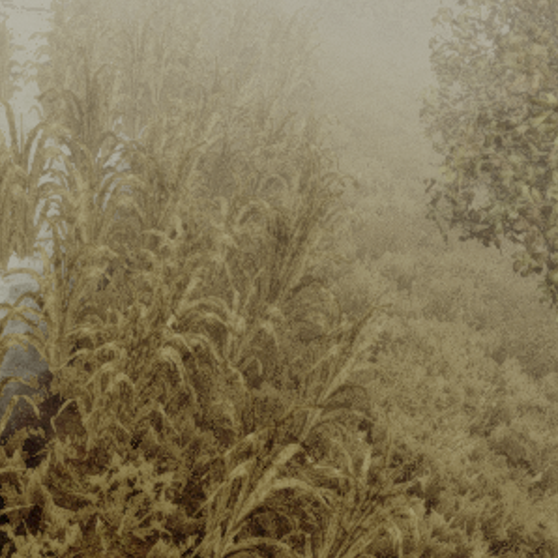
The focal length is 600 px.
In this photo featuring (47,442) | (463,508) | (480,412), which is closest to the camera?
(47,442)

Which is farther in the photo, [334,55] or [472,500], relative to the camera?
[334,55]

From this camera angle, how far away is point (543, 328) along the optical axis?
739 cm

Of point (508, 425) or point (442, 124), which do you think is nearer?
point (508, 425)

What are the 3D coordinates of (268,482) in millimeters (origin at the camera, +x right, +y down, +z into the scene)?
(-98, 1175, 3687)

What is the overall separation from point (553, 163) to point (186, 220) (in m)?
3.78

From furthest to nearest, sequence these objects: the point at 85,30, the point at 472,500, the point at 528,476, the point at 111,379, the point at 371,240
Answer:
the point at 85,30 > the point at 371,240 > the point at 528,476 > the point at 472,500 > the point at 111,379

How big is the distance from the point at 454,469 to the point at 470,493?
257mm

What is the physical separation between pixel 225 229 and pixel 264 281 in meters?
0.70

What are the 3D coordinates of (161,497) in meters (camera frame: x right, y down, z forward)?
(-0.80, 1.43, 4.03)

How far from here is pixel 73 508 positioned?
4.26m

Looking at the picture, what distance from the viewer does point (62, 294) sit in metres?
4.72

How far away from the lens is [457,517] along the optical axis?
5155 millimetres

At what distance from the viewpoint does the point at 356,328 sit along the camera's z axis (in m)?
4.84

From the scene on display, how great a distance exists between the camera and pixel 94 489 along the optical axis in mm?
4438

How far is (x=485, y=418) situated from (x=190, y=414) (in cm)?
315

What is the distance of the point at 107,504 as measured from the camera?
4.13 m

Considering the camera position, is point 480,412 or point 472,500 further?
point 480,412

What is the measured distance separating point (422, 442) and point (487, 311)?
8.30 ft

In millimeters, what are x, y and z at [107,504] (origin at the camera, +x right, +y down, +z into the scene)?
(-1206, 1552, 4133)

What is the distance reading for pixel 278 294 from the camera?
5836mm

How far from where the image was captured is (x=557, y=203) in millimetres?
6277

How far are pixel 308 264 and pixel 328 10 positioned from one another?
17.4m
